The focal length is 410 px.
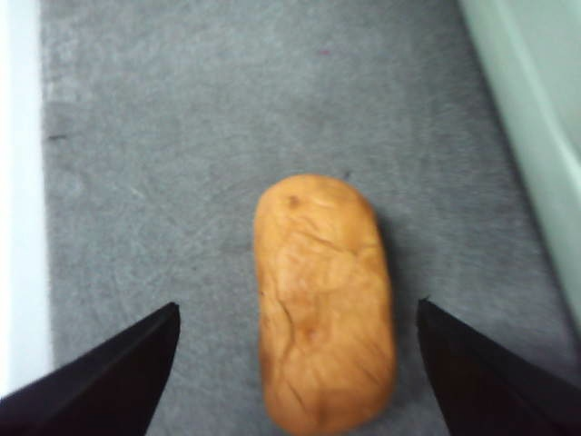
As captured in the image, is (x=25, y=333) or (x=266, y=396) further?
(x=25, y=333)

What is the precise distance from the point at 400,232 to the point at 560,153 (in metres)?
0.069

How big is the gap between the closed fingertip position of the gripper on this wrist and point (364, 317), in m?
0.024

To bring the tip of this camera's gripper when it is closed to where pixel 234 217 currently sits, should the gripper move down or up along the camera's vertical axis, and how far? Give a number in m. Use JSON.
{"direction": "up", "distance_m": 0.029}

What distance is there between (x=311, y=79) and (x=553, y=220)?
127mm

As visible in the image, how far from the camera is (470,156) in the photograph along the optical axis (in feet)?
0.640

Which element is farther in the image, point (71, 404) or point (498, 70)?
point (498, 70)

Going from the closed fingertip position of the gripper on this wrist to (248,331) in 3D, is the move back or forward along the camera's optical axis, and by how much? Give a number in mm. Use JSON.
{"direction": "forward", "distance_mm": 54}

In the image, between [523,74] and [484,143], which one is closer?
[523,74]

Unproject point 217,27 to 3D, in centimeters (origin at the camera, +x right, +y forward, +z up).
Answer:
(-4.3, 22.1, 10.2)

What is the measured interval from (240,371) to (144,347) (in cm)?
8.2

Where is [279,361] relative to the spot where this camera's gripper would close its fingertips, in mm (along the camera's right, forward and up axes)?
(-7, 11, -18)

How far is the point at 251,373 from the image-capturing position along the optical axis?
17.2cm

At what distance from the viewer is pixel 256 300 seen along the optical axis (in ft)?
0.592

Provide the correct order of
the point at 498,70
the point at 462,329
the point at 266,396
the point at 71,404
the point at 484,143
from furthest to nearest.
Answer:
the point at 484,143 > the point at 498,70 > the point at 266,396 > the point at 462,329 > the point at 71,404

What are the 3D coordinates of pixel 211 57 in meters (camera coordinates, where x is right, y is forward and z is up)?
(-0.046, 0.216, 0.084)

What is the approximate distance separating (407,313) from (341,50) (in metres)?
0.136

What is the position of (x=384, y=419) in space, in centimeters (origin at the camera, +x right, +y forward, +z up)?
(3.5, 16.6, -8.2)

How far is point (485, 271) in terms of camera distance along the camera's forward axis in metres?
0.180

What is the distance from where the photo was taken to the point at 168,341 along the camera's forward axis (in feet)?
0.370

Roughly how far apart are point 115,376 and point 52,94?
0.599 ft

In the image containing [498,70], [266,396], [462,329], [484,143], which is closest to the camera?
[462,329]

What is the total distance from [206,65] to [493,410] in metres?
0.197

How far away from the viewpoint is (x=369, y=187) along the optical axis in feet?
0.632

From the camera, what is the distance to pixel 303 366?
0.132 m

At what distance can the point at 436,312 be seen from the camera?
0.111 meters

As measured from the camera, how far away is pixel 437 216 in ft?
0.615
